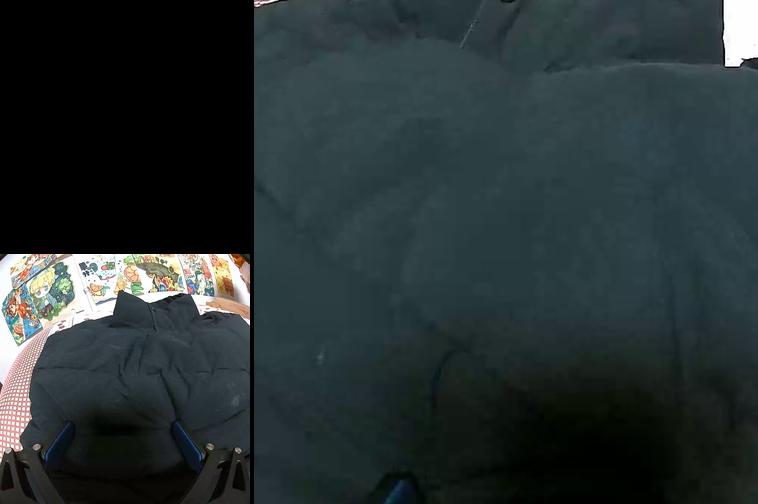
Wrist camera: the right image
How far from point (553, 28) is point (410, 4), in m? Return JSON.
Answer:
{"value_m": 0.112}
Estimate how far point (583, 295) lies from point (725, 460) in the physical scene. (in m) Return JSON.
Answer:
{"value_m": 0.048}
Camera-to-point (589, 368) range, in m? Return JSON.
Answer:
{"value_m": 0.094}
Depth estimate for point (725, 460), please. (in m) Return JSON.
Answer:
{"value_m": 0.082}
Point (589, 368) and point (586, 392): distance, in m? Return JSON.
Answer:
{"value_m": 0.005}
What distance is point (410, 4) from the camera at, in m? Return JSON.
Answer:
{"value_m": 0.299}
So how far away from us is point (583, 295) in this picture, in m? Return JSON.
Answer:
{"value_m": 0.101}
